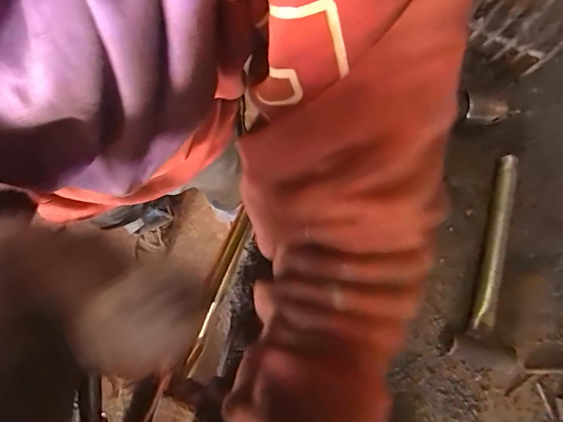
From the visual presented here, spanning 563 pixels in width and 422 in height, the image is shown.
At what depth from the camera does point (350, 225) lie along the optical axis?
0.197 m

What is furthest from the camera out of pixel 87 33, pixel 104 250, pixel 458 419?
pixel 458 419

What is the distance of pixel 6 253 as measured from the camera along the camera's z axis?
0.437 ft

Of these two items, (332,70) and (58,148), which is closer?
(332,70)

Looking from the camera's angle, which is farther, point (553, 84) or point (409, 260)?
point (553, 84)

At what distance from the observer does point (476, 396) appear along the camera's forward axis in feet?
1.442

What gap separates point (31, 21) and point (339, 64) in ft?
0.415

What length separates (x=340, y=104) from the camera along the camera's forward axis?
0.190 m

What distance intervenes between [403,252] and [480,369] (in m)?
0.323

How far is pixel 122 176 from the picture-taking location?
0.265 metres

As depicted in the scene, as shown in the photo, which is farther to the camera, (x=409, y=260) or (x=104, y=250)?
(x=409, y=260)

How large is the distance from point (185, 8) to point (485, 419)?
1.610 ft

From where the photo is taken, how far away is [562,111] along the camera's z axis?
504mm

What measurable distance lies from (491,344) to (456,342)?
40 mm

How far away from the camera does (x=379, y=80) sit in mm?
178

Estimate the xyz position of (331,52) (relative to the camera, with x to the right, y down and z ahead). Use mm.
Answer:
(22, -70, 174)

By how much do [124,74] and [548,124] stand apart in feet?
1.739

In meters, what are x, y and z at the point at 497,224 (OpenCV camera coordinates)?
(0.249, 0.015, 0.462)

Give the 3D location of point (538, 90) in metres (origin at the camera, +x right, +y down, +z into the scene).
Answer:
(0.331, -0.155, 0.516)

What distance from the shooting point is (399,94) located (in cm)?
17.7

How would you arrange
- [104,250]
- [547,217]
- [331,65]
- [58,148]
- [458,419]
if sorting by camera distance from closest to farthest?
[104,250], [331,65], [58,148], [458,419], [547,217]

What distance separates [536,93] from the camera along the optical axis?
51.8 cm

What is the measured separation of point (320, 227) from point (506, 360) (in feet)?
1.124
